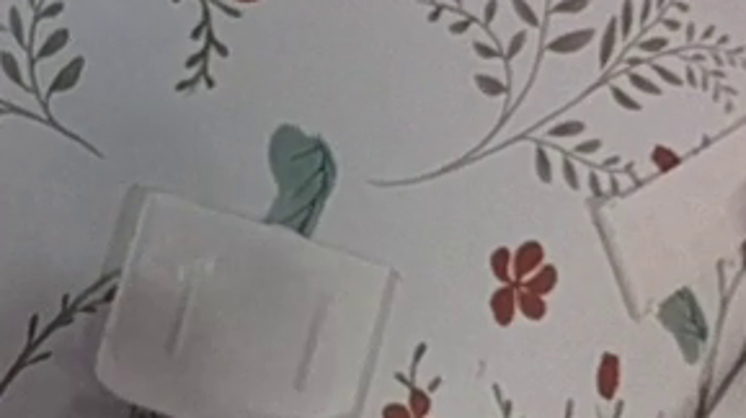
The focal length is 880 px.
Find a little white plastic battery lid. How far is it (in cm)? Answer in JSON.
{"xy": [246, 326], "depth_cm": 15.1}
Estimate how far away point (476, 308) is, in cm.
16.3
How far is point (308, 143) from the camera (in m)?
0.16
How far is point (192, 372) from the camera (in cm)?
14.8
